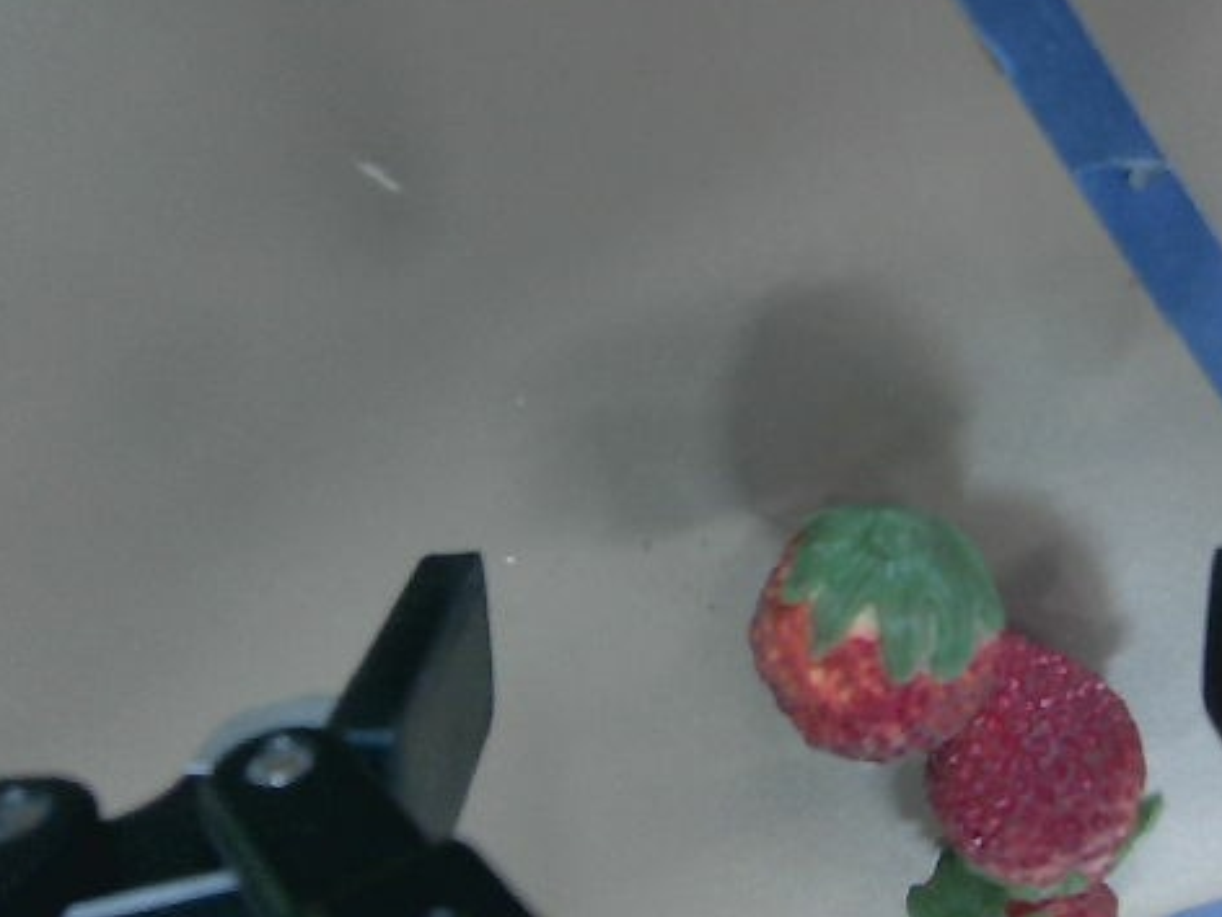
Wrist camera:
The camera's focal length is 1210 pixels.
1. Hey, how wide's the strawberry at (876, 622)?
3.1cm
2. If I'm looking through this camera, how far away is the strawberry at (876, 622)?
[a] 14.8cm
[b] 28.1cm
[c] 7.8cm
[d] 53.3cm
[a] 14.8cm
